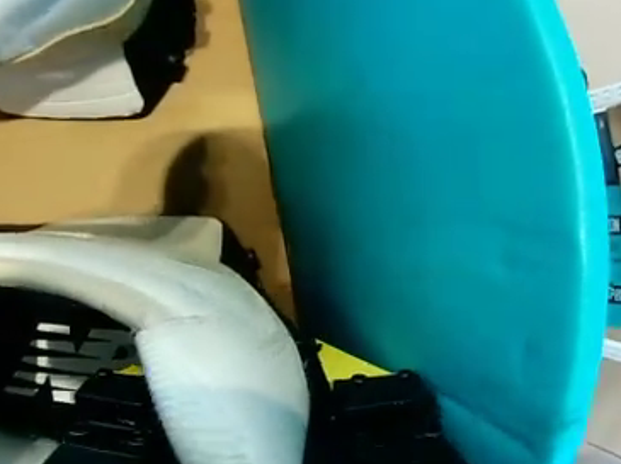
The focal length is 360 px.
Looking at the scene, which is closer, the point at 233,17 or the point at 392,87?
the point at 392,87

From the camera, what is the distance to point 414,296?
7.8 cm

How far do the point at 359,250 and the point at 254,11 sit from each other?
0.114m

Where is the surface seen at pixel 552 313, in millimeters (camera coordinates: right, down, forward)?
(36, 12, 43)

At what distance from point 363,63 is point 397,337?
0.067 metres

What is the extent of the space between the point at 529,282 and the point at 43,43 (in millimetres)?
125

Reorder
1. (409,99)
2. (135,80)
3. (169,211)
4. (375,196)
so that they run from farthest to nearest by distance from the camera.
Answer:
1. (169,211)
2. (135,80)
3. (375,196)
4. (409,99)

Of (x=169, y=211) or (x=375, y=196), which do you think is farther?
(x=169, y=211)

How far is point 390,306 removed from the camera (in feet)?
0.289

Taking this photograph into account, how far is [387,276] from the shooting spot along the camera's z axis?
0.286ft

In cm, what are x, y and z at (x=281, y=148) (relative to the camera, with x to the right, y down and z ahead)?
(-1.1, -3.3, 14.0)

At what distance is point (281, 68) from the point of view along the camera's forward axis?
4.80 inches

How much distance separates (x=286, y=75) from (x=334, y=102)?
1.43 inches

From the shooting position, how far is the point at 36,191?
122 millimetres

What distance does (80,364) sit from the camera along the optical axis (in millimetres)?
94

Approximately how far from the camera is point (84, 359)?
0.312ft

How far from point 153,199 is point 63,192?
0.042 meters

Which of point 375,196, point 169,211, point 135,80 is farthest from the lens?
point 169,211

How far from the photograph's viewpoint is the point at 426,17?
0.053 metres

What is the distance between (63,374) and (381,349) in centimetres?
10.2

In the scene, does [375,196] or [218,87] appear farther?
[218,87]

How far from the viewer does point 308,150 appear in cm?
11.6

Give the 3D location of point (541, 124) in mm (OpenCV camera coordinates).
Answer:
(32, -13, 39)
